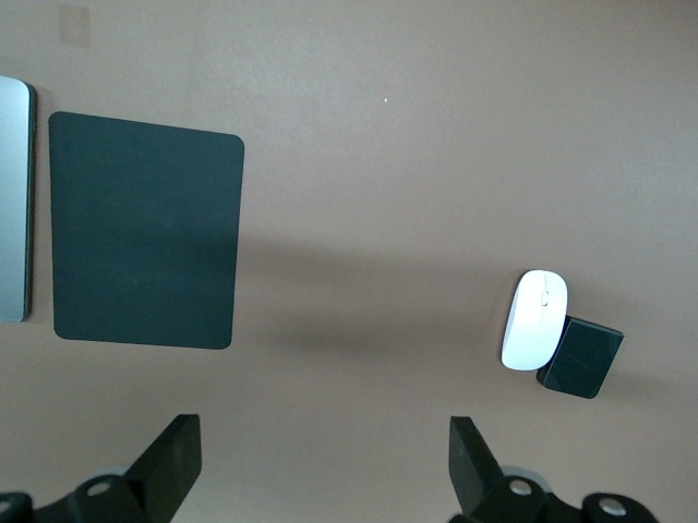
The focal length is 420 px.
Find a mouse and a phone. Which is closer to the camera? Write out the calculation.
Mouse: pixel (539, 305), depth ≈ 43.5 cm
Phone: pixel (17, 97), depth ≈ 34.2 cm
Comparison: 34.2 < 43.5
Closer: phone
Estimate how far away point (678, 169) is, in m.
0.442
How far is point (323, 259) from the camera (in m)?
0.415
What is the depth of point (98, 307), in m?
0.397
